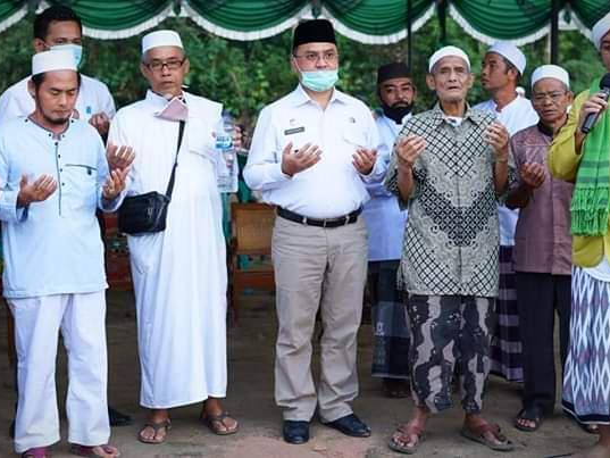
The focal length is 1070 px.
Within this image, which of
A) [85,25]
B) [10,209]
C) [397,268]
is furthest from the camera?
[85,25]

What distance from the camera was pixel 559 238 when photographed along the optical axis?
5167mm

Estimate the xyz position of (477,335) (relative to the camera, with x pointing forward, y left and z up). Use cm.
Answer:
(487, -78, -49)

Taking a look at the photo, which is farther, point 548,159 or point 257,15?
point 257,15

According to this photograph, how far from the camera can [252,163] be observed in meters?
4.99

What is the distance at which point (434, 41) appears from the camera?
1594 centimetres

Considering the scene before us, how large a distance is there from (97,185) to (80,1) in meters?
4.92

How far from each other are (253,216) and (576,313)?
12.8ft

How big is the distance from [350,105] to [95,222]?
131cm

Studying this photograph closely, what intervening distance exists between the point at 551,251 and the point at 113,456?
2.28 meters

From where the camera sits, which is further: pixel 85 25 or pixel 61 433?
pixel 85 25

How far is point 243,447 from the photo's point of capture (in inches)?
196

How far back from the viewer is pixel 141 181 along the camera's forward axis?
4.93 m

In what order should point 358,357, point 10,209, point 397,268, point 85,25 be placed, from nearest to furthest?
point 10,209 < point 397,268 < point 358,357 < point 85,25

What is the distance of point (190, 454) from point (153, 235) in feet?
3.32

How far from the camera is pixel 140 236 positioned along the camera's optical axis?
16.3ft

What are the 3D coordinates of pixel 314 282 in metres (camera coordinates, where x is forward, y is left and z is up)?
(4.98, -0.04, -0.25)

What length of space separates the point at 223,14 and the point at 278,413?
4.91 meters

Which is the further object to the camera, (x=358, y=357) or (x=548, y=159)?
(x=358, y=357)

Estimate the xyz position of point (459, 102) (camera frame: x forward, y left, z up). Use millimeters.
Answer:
(4811, -694, 567)

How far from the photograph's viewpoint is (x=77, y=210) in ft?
15.2

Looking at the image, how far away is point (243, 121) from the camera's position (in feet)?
53.7

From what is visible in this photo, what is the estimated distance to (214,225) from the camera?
5.09 m
